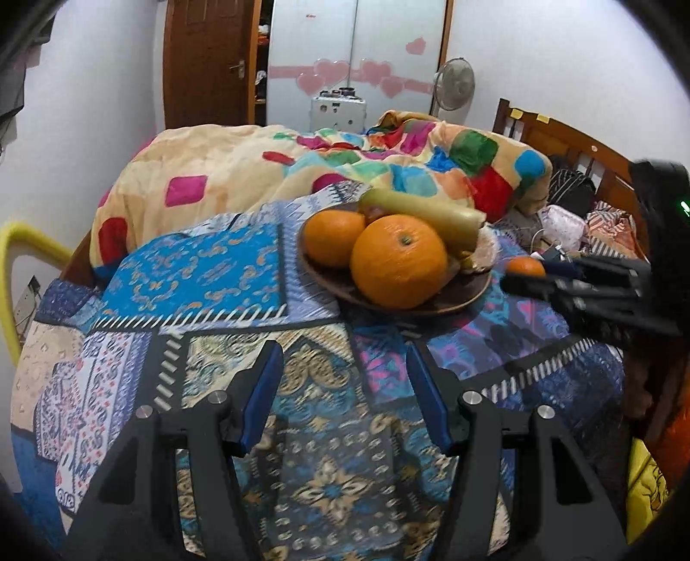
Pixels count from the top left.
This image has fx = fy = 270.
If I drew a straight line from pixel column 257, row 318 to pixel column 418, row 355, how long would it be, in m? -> 0.135 m
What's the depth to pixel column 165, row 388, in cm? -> 13.7 cm
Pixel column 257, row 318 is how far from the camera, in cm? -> 19.6 cm
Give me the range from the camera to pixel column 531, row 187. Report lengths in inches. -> 22.2 in
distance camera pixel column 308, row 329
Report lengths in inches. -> 7.5 in
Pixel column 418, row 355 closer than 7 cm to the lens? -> No
